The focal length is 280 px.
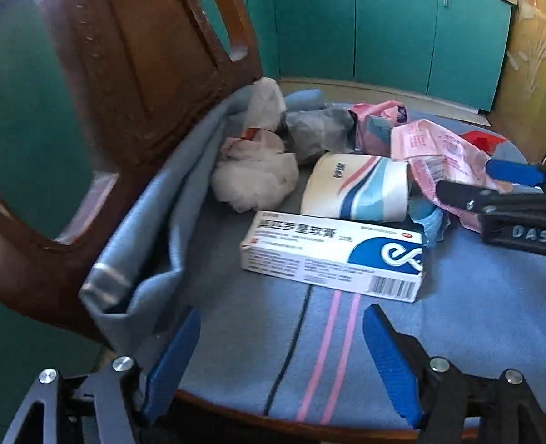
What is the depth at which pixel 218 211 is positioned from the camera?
0.271m

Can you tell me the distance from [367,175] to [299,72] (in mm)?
1457

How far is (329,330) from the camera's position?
18.6 centimetres

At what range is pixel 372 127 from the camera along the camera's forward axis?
266 millimetres

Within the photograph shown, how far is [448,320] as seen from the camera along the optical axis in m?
0.172

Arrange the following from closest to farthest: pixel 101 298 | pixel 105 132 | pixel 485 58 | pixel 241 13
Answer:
1. pixel 101 298
2. pixel 105 132
3. pixel 241 13
4. pixel 485 58

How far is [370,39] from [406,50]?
201 millimetres

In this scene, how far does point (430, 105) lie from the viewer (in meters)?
1.265

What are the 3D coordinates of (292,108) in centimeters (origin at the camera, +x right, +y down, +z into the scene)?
(2.3, -13.7, 31.6)

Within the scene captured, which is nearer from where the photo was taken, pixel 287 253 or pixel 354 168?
pixel 287 253

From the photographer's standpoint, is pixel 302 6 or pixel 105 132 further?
pixel 302 6

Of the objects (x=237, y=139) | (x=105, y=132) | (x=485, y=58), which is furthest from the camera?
(x=485, y=58)

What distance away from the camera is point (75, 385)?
0.060 m

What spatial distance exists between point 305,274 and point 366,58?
1478 mm

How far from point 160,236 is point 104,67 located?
0.129 metres

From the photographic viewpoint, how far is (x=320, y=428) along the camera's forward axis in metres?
0.138

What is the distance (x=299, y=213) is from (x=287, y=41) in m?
1.444

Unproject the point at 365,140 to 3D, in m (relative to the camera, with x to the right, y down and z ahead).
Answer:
(0.099, -0.088, 0.279)

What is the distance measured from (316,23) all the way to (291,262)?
1.467 metres

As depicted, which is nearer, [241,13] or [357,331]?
[357,331]

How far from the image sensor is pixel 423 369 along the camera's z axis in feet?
0.213

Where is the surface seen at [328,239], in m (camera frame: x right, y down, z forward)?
(0.043, 0.014, 0.215)

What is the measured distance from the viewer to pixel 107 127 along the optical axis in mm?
161
